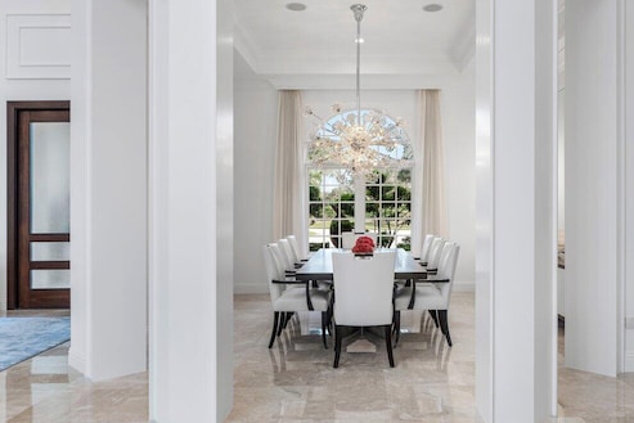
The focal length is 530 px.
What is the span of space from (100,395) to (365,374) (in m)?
1.75

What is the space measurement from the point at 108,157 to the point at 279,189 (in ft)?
13.0

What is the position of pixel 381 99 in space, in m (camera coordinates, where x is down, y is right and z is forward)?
(-1.64, 0.94, 7.71)

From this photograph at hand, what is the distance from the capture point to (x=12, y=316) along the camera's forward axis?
19.5ft

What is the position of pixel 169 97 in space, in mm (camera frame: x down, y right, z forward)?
(-618, -794, 2905)

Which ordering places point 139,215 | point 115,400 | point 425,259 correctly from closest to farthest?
point 115,400 → point 139,215 → point 425,259

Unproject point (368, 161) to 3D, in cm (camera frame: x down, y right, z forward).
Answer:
(-56, 58, 590)

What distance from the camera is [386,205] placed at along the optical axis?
25.7 feet

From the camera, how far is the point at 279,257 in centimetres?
494

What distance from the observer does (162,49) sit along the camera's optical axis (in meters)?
2.94

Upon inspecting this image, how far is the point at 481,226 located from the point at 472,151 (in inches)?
194

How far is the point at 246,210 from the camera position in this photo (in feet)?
25.6

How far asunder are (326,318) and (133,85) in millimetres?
2447

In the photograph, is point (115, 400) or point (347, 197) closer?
point (115, 400)

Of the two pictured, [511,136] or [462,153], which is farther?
[462,153]

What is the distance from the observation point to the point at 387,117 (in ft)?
25.4

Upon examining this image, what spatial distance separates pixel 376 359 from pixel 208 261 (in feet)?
6.24

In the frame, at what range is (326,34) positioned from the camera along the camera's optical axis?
263 inches

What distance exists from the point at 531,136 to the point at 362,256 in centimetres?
182

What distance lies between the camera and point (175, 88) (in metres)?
2.90

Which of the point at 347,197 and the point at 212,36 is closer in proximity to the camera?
the point at 212,36

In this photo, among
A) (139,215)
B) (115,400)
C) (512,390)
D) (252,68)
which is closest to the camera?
(512,390)

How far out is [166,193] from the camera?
9.62ft
